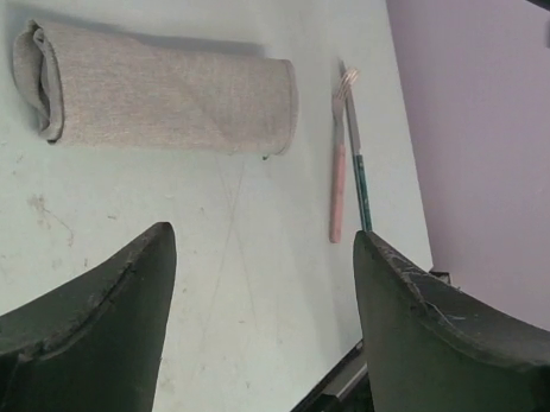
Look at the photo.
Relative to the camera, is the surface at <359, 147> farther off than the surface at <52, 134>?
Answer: Yes
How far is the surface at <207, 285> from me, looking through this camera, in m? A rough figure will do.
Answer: 0.44 meters
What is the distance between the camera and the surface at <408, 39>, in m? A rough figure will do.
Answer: 0.80 meters
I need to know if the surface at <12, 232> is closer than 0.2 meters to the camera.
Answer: No
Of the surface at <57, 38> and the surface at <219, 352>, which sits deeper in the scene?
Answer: The surface at <219, 352>
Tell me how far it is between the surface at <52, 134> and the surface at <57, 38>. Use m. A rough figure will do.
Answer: 0.06 meters
